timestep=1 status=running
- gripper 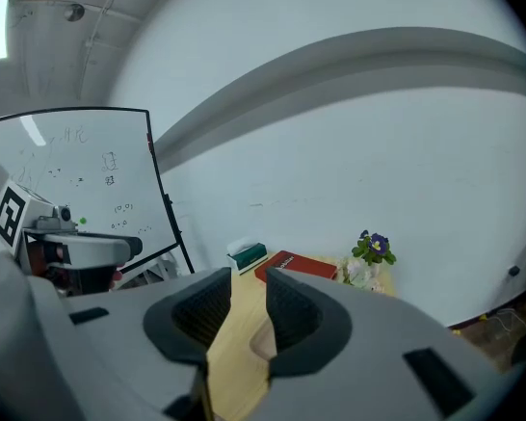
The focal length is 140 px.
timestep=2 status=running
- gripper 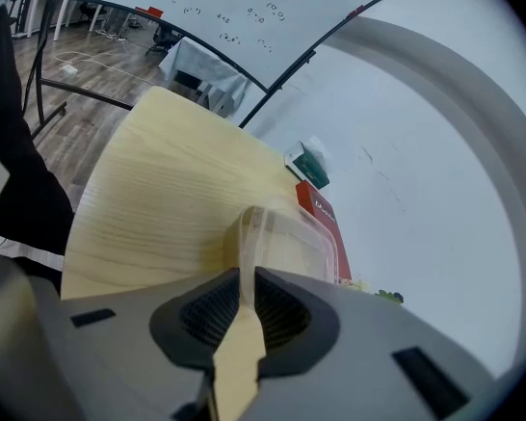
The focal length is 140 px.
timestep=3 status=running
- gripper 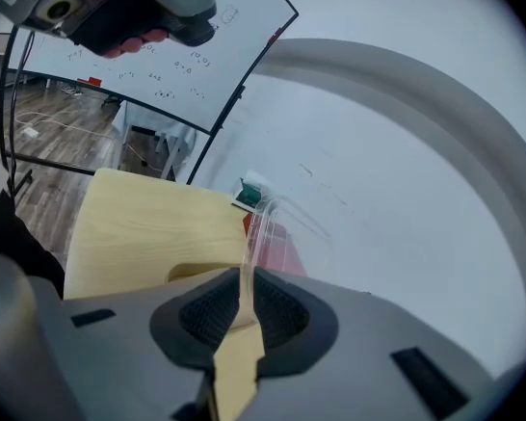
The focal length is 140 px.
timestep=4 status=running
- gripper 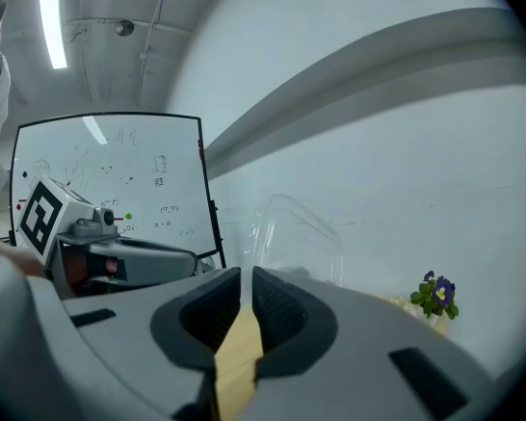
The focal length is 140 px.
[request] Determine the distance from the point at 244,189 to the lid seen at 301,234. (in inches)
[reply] 16.8in
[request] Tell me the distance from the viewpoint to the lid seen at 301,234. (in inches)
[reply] 24.5in
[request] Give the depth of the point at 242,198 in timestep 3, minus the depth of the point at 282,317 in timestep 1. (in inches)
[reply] 15.1in
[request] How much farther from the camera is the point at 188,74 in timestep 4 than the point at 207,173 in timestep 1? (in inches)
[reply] 6.2in
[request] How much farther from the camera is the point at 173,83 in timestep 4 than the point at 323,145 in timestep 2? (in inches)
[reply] 34.2in
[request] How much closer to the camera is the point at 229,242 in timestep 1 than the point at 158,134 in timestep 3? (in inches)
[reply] 41.0in
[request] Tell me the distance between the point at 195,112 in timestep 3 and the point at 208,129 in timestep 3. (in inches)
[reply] 4.8in
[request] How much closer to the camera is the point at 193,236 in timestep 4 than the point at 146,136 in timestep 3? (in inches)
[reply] 40.3in
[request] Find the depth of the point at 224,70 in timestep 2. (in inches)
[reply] 31.4in
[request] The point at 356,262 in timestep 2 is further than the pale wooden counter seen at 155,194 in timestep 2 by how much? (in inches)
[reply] 12.4in
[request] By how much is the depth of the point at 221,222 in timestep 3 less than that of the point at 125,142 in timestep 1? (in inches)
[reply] 5.1in
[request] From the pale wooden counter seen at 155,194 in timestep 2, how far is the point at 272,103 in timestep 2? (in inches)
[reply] 38.9in
